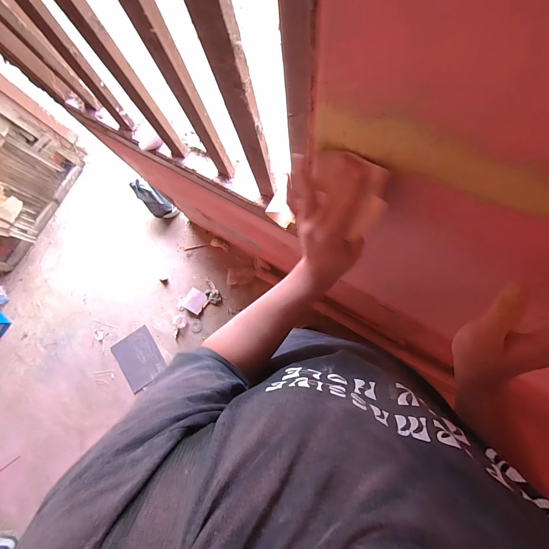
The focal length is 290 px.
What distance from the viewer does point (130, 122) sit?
2.220 ft

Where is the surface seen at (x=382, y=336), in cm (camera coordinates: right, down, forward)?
(52.6, 30.3, 139.1)

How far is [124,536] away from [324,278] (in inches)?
11.87

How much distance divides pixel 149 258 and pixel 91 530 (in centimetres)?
157.4

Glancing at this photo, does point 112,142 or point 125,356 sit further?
point 125,356

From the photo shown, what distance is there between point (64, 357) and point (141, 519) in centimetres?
183.2

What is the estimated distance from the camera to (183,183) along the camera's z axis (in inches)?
40.74

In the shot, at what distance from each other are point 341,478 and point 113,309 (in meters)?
1.687

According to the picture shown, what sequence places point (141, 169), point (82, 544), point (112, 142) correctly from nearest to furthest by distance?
1. point (82, 544)
2. point (112, 142)
3. point (141, 169)

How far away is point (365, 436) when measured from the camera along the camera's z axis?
8.82 inches

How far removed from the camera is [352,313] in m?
1.432

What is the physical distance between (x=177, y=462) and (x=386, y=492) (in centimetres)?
13.8

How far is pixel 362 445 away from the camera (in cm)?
21.2

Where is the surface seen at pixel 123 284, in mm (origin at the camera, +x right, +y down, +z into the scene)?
(-840, 57, 1586)

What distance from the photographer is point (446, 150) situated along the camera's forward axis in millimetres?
216

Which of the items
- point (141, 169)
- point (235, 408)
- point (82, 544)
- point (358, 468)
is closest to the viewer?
point (82, 544)

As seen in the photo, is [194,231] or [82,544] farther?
[194,231]

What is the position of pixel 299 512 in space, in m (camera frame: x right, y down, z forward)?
(0.014, 0.139, 0.167)

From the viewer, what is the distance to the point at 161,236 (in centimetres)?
160.4

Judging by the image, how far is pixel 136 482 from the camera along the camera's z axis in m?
0.172

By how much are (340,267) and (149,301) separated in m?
1.423

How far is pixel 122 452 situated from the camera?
7.71 inches

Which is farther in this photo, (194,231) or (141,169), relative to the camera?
(194,231)
